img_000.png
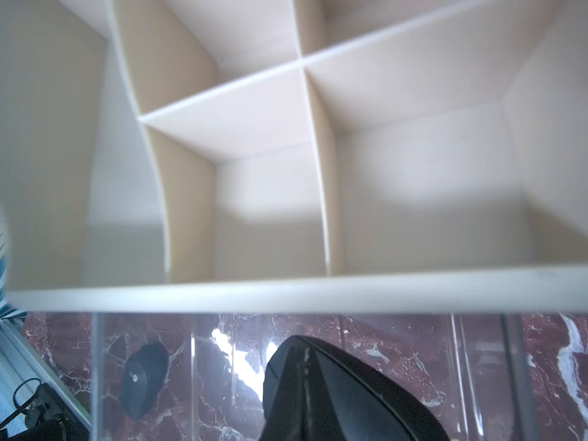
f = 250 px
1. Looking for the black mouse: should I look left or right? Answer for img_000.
left
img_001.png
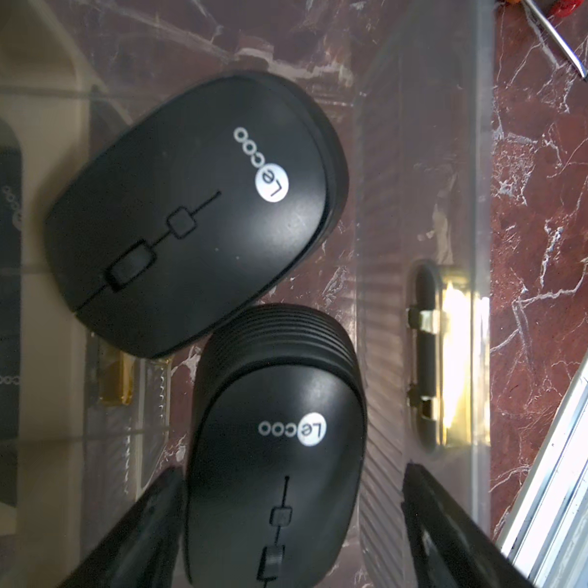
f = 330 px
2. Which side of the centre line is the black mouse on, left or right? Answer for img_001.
left
